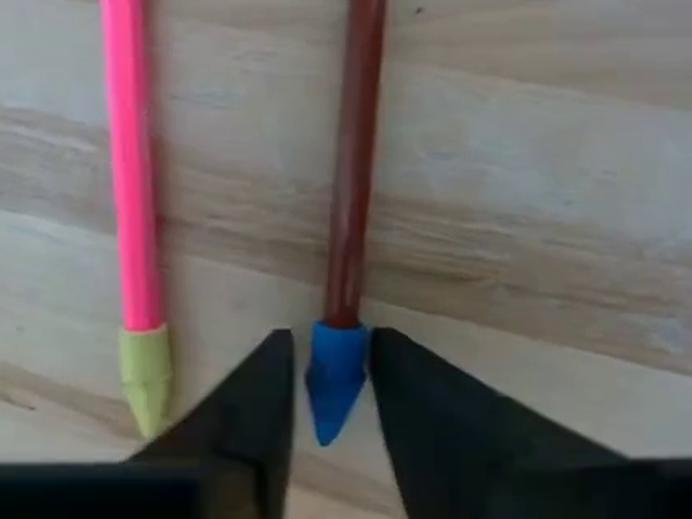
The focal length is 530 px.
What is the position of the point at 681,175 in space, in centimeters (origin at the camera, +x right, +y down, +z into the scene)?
(5.5, -1.4, 9.4)

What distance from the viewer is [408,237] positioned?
97 millimetres

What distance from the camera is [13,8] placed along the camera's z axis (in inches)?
3.55

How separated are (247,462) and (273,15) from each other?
0.07 metres

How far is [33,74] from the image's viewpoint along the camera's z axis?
0.303 feet

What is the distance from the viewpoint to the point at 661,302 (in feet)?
0.32

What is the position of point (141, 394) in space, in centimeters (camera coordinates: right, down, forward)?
(-4.2, 2.7, 10.4)

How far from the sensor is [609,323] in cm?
9.9

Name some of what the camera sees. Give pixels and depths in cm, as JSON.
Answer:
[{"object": "red-brown pencil", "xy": [351, 147], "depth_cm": 9.2}]

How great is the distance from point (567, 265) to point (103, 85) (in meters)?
0.09

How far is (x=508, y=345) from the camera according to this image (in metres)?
0.10

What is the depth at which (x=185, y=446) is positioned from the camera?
5.9 centimetres

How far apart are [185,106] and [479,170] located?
0.175ft

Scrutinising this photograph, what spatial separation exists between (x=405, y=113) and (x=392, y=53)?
0.41 inches

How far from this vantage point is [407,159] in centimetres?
9.4
